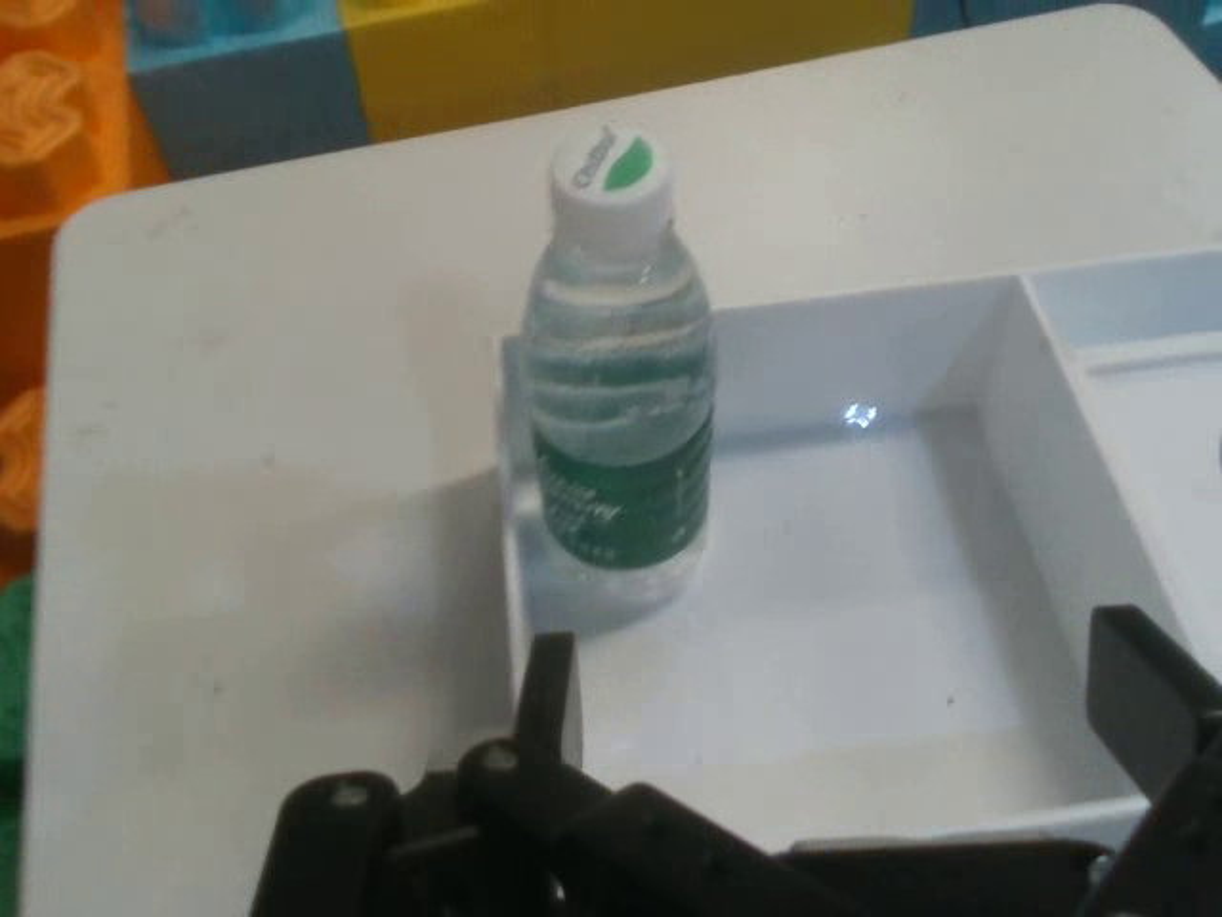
- What gripper opening do I need for the bottle near column 617, row 329 (centimetres)?
= 5.7
- Camera-to-cap near column 613, row 209 range (centimetres)?
= 29.0
- Not the length, the width: how wide is the cap near column 613, row 209 (centimetres)?
= 3.0
- Could you work out the distance between the cap near column 613, row 209 and the bottle near column 617, row 329 (centimetres)?
= 4.1
